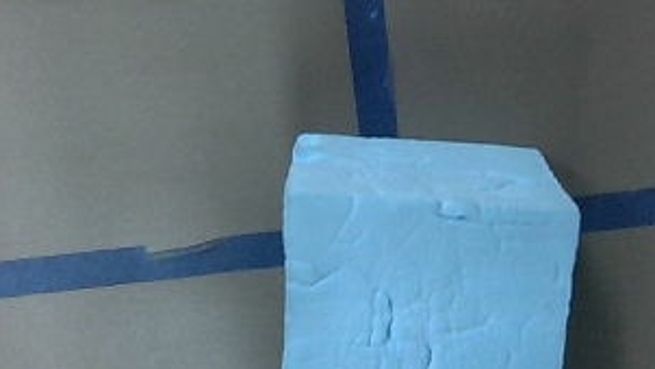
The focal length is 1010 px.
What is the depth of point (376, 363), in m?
0.201
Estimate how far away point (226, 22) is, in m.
0.248
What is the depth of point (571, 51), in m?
0.247
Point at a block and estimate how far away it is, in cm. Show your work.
Position in the image: (428, 248)
Edges: (288, 300), (565, 319)
Size in pixels = sqrt((565 - 288)**2 + (319 - 300)**2) = 278 px
True size ~ 5.5 cm
Distance from the camera = focal length * true size / size in pixels = 1010 * 5.5 / 278 = 20.0 cm
